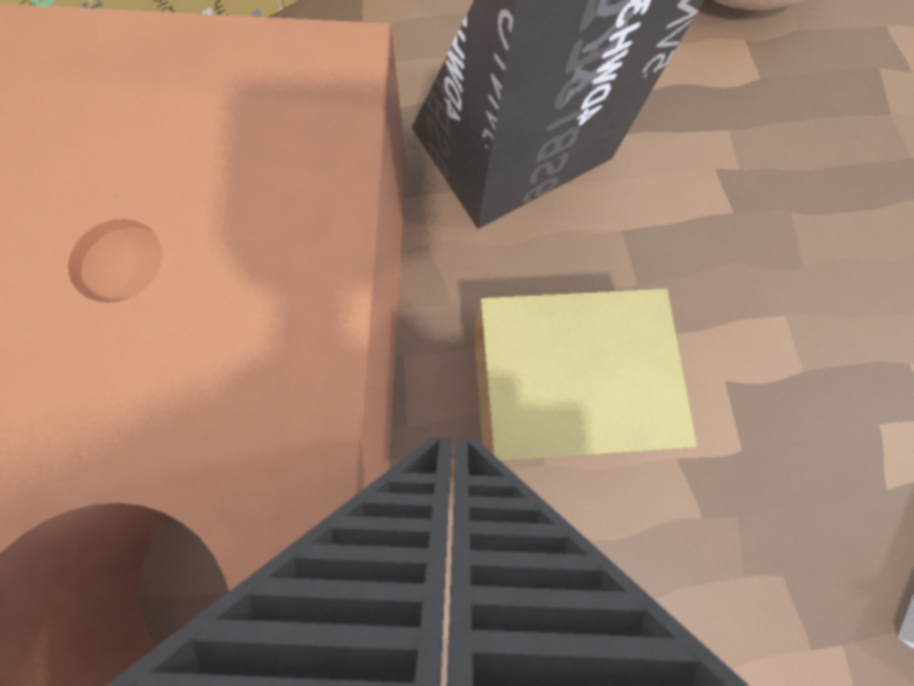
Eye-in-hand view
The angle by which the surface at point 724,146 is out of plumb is 90°.
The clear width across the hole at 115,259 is 2.0 cm.
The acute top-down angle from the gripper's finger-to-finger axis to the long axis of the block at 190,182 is 89°.
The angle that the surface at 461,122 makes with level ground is 90°.
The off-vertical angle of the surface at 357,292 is 90°.
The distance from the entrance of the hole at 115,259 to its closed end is 0.4 cm.
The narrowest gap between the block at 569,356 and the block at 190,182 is 2.7 cm.
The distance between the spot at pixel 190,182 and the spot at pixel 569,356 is 10.4 cm.
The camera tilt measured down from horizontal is 76°.
